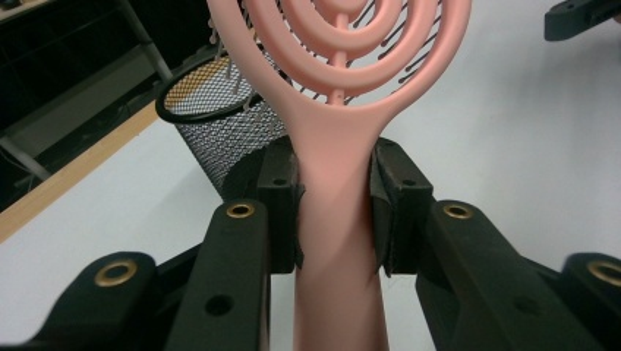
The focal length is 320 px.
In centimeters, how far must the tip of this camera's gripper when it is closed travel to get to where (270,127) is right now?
9.4

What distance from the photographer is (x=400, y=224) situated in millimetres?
73

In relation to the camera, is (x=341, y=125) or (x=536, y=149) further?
(x=536, y=149)

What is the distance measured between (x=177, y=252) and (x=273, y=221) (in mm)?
193

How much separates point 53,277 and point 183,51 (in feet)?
6.161

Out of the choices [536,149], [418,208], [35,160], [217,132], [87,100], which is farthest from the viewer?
[87,100]

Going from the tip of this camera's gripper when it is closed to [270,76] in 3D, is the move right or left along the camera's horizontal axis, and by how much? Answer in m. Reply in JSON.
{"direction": "left", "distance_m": 0.020}

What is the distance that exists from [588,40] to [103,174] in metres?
0.512

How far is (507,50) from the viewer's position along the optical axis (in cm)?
33.0

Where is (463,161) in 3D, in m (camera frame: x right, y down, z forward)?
(0.114, -0.011, 0.236)

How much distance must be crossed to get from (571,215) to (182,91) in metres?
0.259

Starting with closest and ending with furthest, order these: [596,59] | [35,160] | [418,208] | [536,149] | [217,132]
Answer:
[418,208] → [217,132] → [536,149] → [596,59] → [35,160]

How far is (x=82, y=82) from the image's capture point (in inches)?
59.27

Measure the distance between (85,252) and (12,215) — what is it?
173 mm

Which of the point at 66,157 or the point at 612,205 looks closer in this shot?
the point at 612,205

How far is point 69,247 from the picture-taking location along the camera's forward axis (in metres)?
0.269

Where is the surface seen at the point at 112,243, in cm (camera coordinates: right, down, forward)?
(-16.4, 5.6, 26.1)

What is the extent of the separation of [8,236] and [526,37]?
0.585m

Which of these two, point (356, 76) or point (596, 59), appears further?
point (596, 59)

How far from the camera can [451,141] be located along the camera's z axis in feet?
0.833

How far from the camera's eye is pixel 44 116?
1381 mm

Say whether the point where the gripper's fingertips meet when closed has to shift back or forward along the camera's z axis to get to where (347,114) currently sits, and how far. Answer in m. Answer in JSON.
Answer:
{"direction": "back", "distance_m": 0.026}

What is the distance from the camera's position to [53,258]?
0.265 metres

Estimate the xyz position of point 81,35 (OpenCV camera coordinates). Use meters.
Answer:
(-1.057, -0.646, 1.453)

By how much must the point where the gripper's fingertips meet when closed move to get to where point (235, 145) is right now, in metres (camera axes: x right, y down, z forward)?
(-0.056, -0.020, 0.083)

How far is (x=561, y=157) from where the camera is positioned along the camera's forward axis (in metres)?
0.218

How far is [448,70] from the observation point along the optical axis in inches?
12.80
